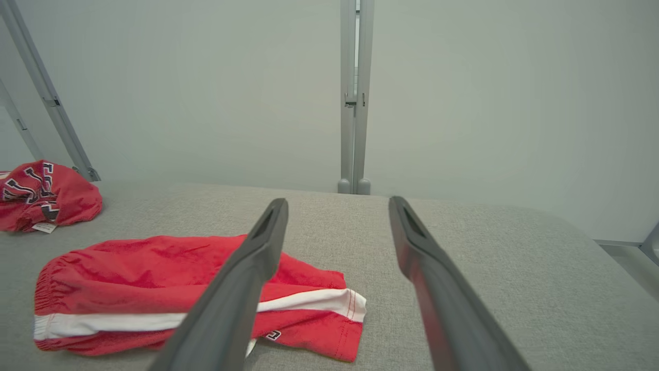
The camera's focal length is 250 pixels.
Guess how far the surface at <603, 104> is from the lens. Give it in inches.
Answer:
22.4 inches
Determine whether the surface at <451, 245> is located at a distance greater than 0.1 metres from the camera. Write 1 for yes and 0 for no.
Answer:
1
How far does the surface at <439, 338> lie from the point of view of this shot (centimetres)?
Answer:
6.2 centimetres
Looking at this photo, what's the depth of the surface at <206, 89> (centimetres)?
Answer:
69.1 centimetres
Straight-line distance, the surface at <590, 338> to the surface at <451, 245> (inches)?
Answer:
6.3 inches
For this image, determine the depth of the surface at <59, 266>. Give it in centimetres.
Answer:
23.1 centimetres
